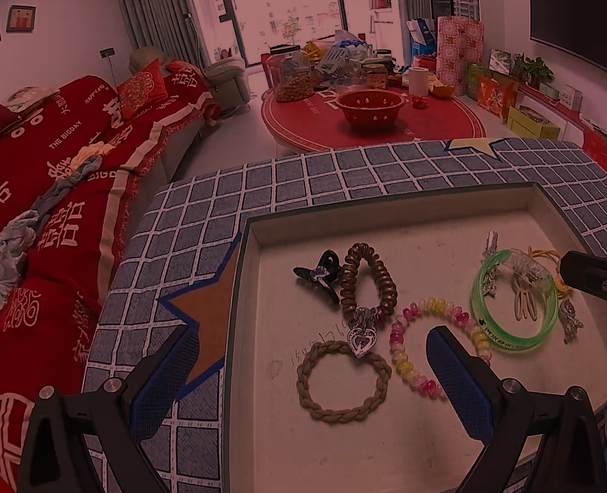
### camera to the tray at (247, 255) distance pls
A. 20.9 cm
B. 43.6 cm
A.

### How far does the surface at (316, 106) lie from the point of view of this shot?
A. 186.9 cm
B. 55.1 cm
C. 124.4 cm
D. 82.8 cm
D.

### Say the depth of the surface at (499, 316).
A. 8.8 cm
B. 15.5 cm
B.

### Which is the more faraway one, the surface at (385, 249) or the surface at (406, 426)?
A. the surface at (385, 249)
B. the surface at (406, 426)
A.

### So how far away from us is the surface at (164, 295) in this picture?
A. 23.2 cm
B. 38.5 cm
A.

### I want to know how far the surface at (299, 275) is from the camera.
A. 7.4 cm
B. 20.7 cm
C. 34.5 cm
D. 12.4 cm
B.

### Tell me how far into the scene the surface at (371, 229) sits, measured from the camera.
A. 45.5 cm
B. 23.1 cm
B.

